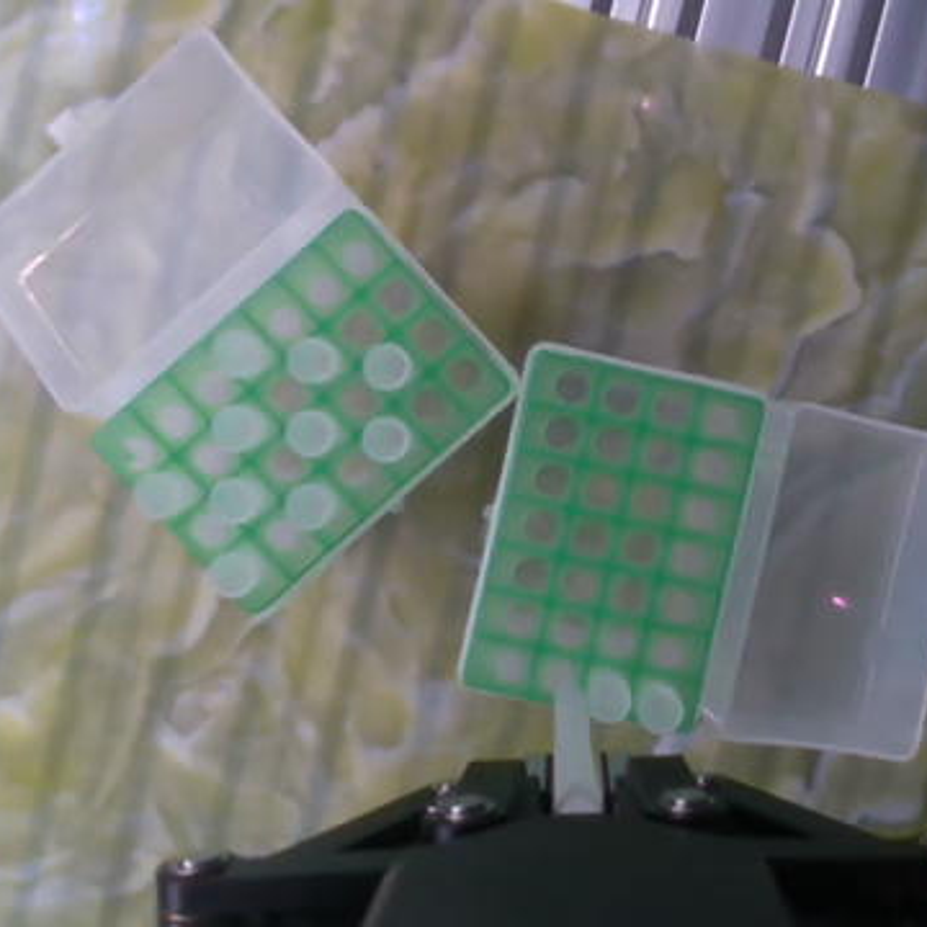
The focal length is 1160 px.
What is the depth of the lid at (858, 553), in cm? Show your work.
Actual size ≈ 14.0 cm
Edge pixels: (814, 745), (888, 426)
Size in the image = √((888 - 814)² + (745 - 426)²) = 327 px
Distance = focal length · actual size / size in the image = 1160 · 14.0 / 327 = 49.7 cm
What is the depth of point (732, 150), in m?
0.534
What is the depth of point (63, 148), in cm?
51.7
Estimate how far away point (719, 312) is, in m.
0.538
